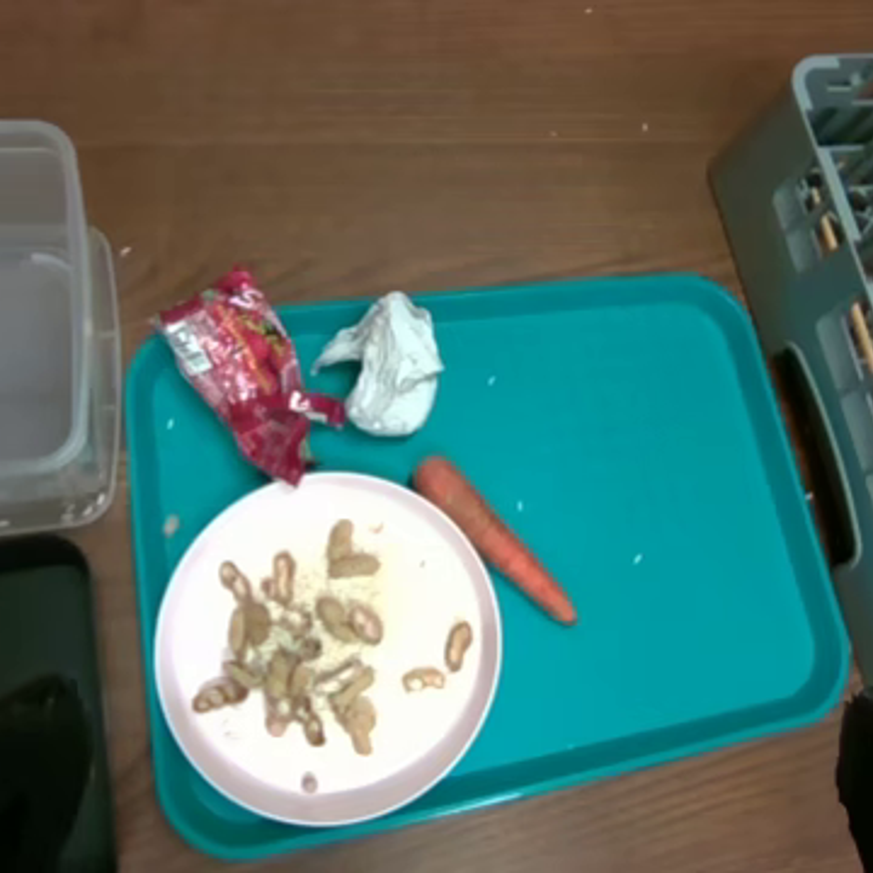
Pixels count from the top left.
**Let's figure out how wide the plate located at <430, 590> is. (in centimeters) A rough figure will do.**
19 centimeters

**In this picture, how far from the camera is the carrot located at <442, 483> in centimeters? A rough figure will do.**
46 centimeters

